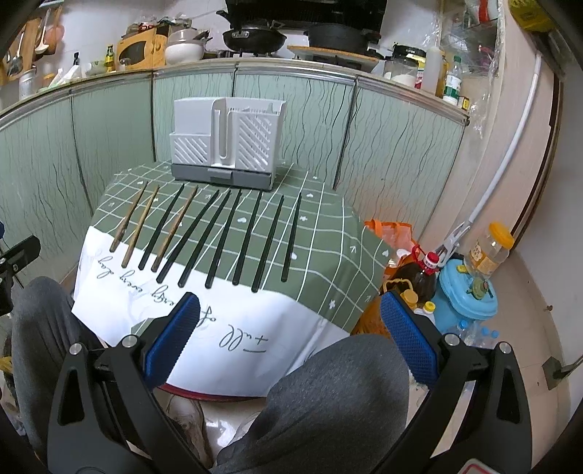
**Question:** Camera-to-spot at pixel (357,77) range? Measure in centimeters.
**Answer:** 59.8

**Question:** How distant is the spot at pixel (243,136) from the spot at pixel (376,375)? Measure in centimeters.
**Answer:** 43.4

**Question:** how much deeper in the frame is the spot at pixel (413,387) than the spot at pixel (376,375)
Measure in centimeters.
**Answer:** 35.8

